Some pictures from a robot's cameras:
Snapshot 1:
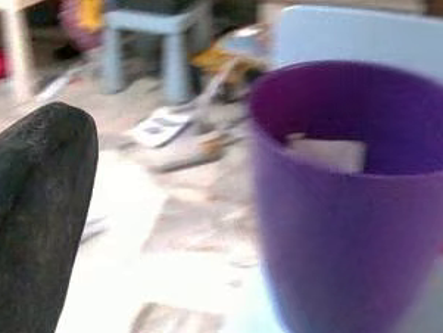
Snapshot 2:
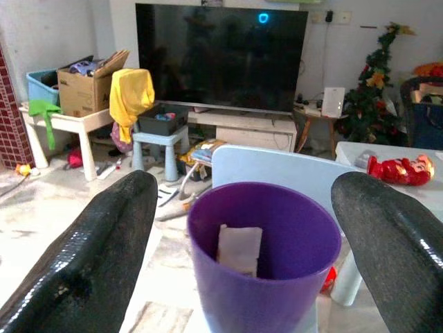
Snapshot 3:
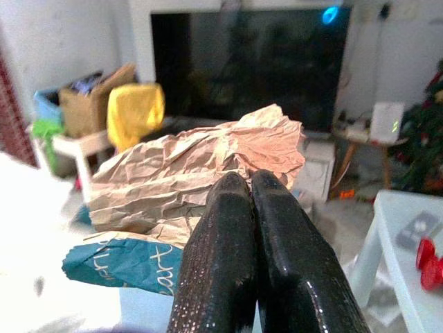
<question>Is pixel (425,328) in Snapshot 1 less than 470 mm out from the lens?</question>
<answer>no</answer>
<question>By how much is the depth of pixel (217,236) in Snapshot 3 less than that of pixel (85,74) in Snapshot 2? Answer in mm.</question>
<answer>1581</answer>
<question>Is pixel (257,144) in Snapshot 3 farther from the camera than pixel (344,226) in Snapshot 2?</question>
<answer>yes</answer>
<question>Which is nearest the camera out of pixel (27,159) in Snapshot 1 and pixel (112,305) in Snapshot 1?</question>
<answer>pixel (27,159) in Snapshot 1</answer>
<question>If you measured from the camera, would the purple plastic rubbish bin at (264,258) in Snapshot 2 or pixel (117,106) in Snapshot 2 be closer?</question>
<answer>purple plastic rubbish bin at (264,258) in Snapshot 2</answer>
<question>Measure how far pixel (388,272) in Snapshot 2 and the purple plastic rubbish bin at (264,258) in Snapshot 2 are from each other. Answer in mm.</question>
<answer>647</answer>
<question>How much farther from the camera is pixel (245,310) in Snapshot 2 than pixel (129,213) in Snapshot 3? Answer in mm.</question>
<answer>317</answer>
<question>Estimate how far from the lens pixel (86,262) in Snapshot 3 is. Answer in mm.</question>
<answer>109</answer>
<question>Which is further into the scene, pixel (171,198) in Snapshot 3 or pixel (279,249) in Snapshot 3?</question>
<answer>pixel (171,198) in Snapshot 3</answer>
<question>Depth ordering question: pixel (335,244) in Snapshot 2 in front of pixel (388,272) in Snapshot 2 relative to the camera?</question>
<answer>no</answer>
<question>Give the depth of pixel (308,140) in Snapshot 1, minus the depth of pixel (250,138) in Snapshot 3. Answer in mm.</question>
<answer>688</answer>
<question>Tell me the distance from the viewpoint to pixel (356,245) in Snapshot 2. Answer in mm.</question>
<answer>89</answer>
